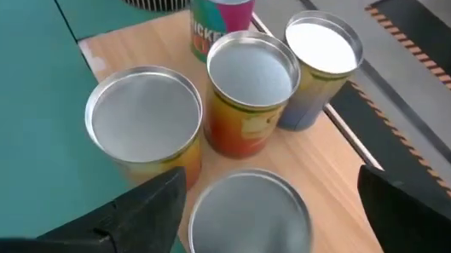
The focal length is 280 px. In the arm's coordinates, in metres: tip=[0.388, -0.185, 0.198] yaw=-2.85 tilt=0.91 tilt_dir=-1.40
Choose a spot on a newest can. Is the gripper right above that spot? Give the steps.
Newest can: at (250, 229)
Going straight down, the gripper lands at: (258, 213)
Gap right in the picture ≈ -0.005 m
Gap up in the picture ≈ -0.008 m
Picture right, in the arm's axes = (cos(yaw), sin(yaw)) = (cos(-2.85), sin(-2.85)) = (-0.958, -0.287)
Picture up, in the arm's axes = (-sin(yaw), cos(yaw)) = (0.287, -0.958)
Move = gap right · picture right + gap up · picture up = -0.005 · (-0.958, -0.287) + (-0.008) · (0.287, -0.958) = (0.002, 0.009) m
Target = tip + move = (0.388, -0.185) + (0.002, 0.009) = (0.390, -0.176) m
Distance to move = √(0.002² + 0.009²) = 0.009 m
Lined up (within 0.02 m)? 0.009 < 0.02, so yes
